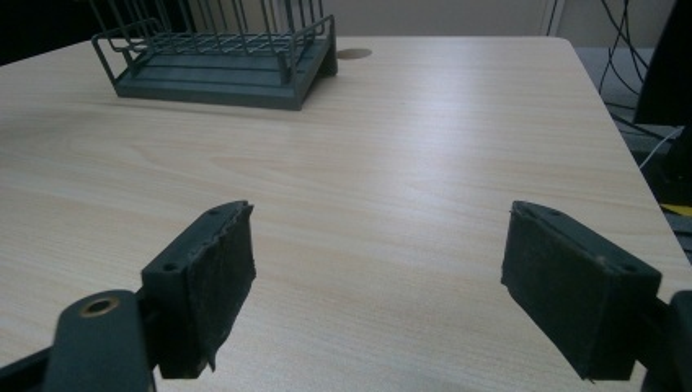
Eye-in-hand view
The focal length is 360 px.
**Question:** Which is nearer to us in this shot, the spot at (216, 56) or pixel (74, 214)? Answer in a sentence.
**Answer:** I'd say pixel (74, 214).

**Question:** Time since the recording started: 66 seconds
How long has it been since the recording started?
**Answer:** It has been 66 seconds since the recording started.

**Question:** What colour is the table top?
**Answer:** Light wood, a pale beige

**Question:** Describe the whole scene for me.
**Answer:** Two dark gripper fingers are open above a light wood-look table. A dark wire rack with a solid base stands toward the back left, and the rest of the table is mostly clear. Some dark cables hang beyond the table on the right.

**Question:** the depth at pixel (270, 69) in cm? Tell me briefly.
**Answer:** Close to 32.2 cm.

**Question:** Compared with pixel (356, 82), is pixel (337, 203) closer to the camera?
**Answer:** Yes

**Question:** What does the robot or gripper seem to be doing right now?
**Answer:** The gripper is open over the table and isn't holding anything, so no clear task can be seen yet.

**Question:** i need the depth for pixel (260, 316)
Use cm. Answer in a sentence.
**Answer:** I'd say 15.2 cm.

